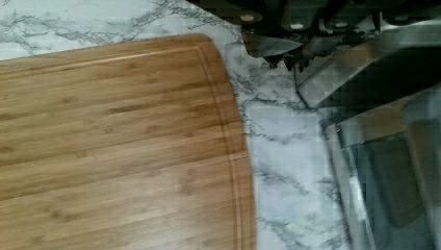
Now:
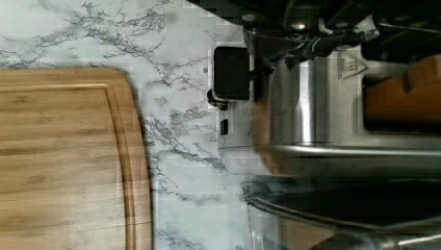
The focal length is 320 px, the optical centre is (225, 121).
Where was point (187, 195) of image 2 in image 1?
[273, 136]
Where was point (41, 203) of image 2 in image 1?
[158, 147]
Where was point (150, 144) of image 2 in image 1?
[236, 95]
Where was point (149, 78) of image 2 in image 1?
[226, 41]
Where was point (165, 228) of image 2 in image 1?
[259, 165]
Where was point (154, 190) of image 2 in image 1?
[245, 133]
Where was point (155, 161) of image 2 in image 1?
[242, 110]
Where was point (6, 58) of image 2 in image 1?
[111, 39]
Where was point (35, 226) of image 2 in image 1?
[156, 167]
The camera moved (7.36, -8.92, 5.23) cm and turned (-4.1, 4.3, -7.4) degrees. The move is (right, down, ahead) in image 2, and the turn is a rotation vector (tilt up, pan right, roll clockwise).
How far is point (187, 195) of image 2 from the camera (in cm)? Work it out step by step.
Match in image 1: (273, 136)
Lens distortion: small
Corrected for the turn = (273, 136) rotated by (4.1, -4.3, 7.4) degrees = (248, 118)
Disparity in y = 118 − 195 = -77 px
Pixels from centre = 118 − 121 = -3 px
Depth = (focal length × move down − pixels from centre × move ahead) ÷ disparity = (320 × (-8.92) − (-3) × 5.23) ÷ (-77) = (-2854.4 − (-15.69)) ÷ (-77) = -2838.71 ÷ (-77) = 36.9 cm
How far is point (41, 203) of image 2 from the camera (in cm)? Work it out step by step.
Match in image 1: (158, 147)
Lens distortion: small
Corrected for the turn = (158, 147) rotated by (4.1, -4.3, 7.4) degrees = (131, 114)
Disparity in x = 131 − 41 = 90 px
Pixels from centre = 131 − 225 = -94 px
Depth = (focal length × move right − pixels from centre × move ahead) ÷ disparity = (320 × 7.36 − (-94) × 5.23) ÷ 90 = (2355.2 − (-491.62)) ÷ 90 = 2846.82 ÷ 90 = 31.6 cm
